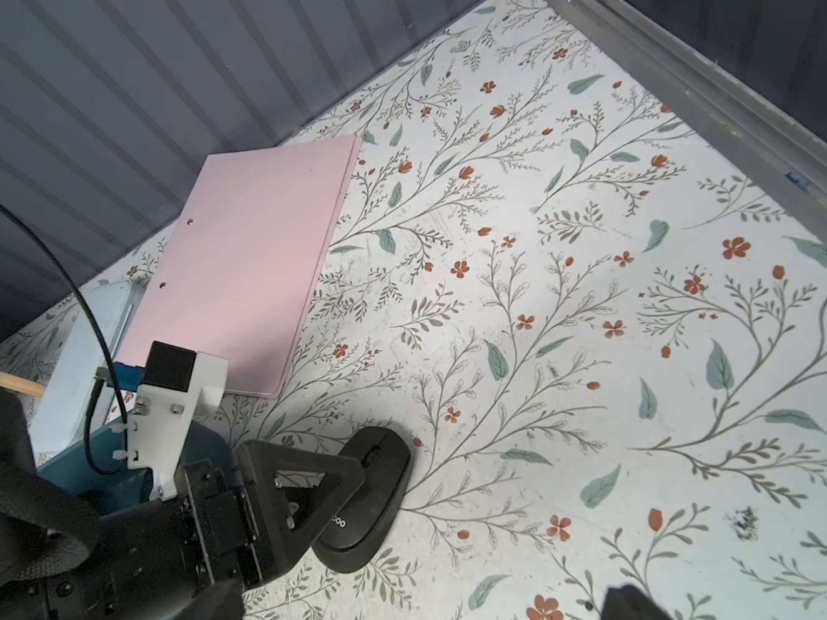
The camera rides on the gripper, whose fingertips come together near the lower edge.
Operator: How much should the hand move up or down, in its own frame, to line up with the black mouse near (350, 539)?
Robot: Shift 13.5 centimetres down.
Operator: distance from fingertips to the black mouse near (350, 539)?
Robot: Around 20.2 centimetres, I'd say.
